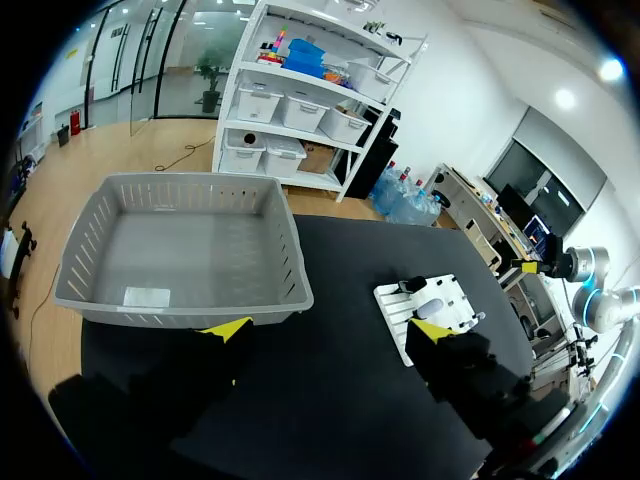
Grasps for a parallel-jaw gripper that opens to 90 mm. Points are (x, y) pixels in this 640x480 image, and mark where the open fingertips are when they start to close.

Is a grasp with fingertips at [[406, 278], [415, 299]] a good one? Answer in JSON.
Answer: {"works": true}

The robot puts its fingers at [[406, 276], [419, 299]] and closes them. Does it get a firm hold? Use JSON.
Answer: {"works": true}

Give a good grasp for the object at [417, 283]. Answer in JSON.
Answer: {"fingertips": [[387, 287], [420, 293]]}

